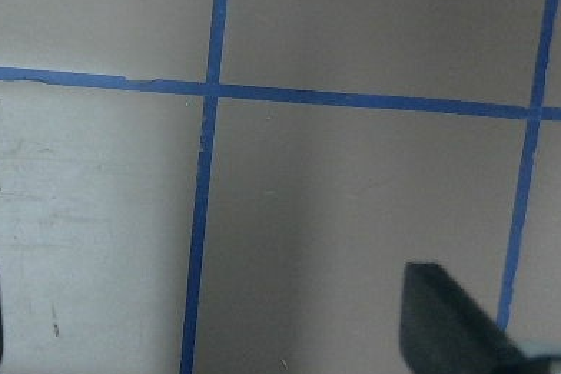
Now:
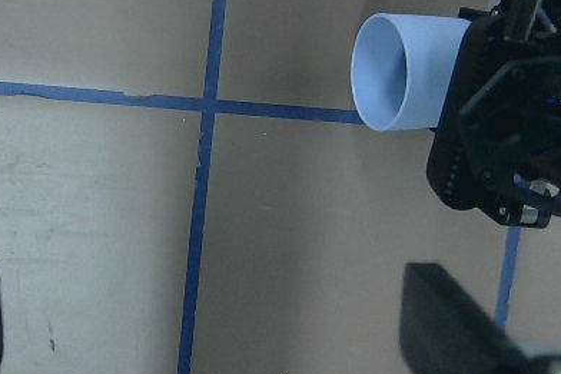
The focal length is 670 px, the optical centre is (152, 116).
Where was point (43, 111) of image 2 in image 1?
[45, 96]
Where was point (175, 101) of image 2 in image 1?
[177, 85]
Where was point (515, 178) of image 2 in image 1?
moved
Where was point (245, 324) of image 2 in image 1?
[248, 309]
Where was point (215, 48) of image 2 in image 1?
[217, 32]
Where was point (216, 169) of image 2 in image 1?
[219, 154]
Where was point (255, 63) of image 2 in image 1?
[258, 47]
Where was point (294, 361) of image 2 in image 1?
[297, 346]
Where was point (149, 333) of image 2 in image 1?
[153, 318]
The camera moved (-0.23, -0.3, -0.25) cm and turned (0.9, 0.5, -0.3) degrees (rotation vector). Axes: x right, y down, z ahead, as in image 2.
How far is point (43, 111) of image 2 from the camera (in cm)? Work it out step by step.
Same point in image 1: (45, 96)
Lens distortion: small
With the camera's turn undone = (45, 96) rotated by (-0.9, -0.5, 0.3) degrees = (39, 106)
Disparity in y = 106 − 111 = -5 px, too small to triangulate
Depth by eye ≈ 49.2 cm
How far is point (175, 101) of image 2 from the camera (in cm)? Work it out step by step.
Same point in image 1: (177, 85)
Lens distortion: small
With the camera's turn undone = (177, 85) rotated by (-0.9, -0.5, 0.3) degrees = (171, 96)
Disparity in y = 96 − 101 = -5 px, too small to triangulate
Depth by eye ≈ 49.2 cm
